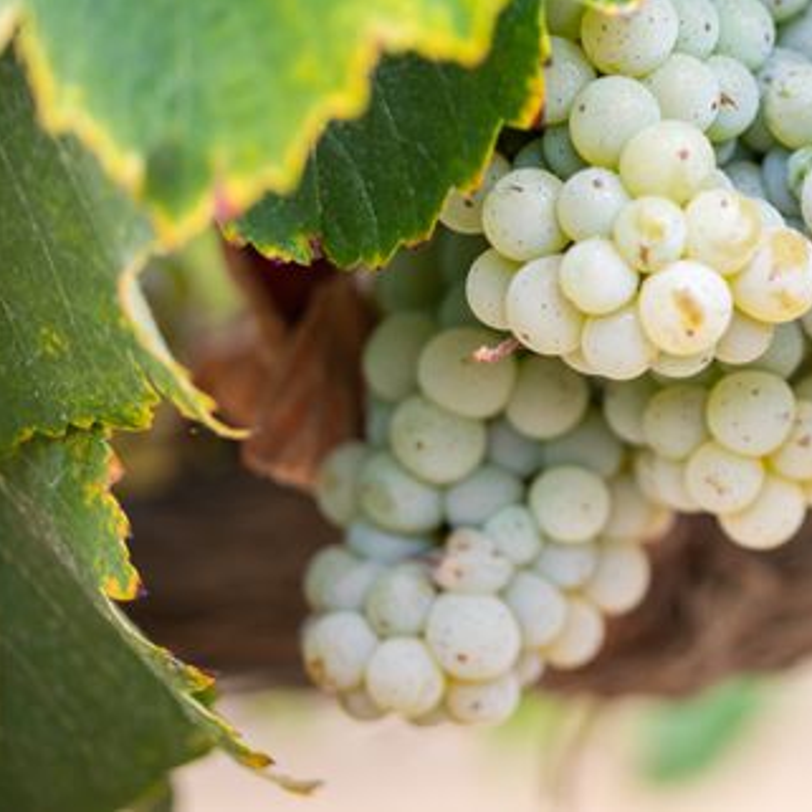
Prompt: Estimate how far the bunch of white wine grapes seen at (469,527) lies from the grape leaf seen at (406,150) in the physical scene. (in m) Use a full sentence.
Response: Measured point to point, the grape leaf seen at (406,150) and the bunch of white wine grapes seen at (469,527) are 0.085m apart.

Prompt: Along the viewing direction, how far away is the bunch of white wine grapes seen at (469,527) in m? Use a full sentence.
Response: The distance between the lens and the bunch of white wine grapes seen at (469,527) is 0.498m.

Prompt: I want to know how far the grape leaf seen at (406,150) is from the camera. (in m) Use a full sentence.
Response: By my estimate, the grape leaf seen at (406,150) is 0.438m from the camera.

